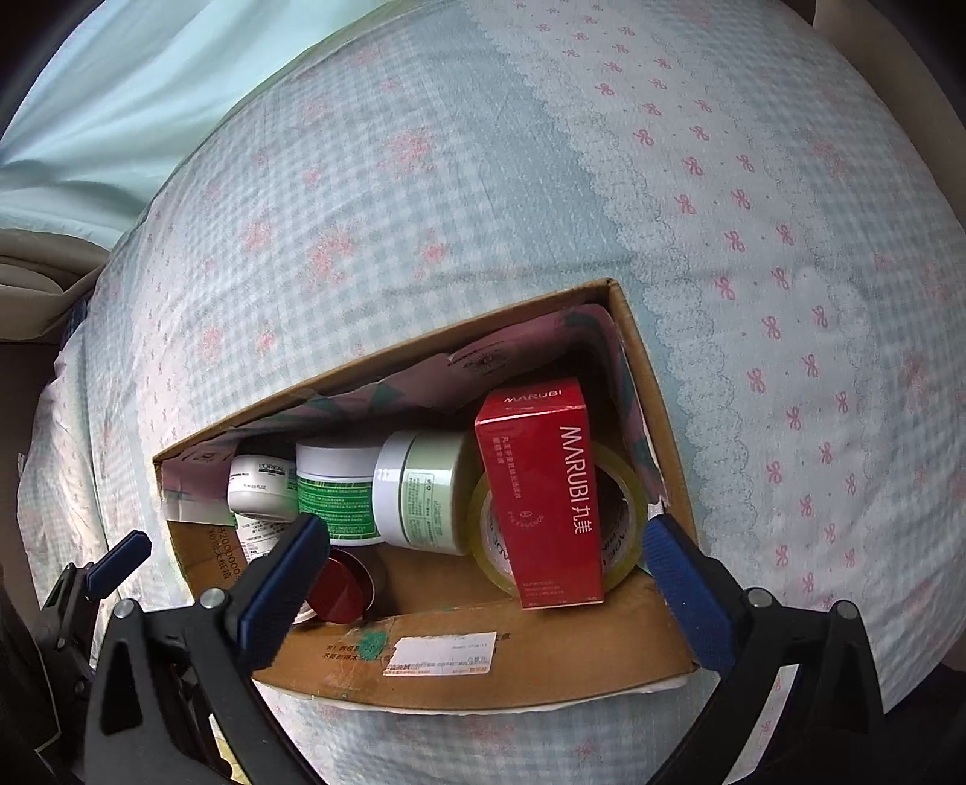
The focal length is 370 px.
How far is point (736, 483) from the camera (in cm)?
18.8
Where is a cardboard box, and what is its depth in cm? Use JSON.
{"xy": [561, 655], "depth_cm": 15.0}
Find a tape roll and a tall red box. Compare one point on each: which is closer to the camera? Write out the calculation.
Tape roll: pixel (622, 522), depth ~ 17.6 cm
Tall red box: pixel (531, 432), depth ~ 13.3 cm
Comparison: 13.3 < 17.6
Answer: tall red box
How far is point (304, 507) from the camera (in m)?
0.19
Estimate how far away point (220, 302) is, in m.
0.29
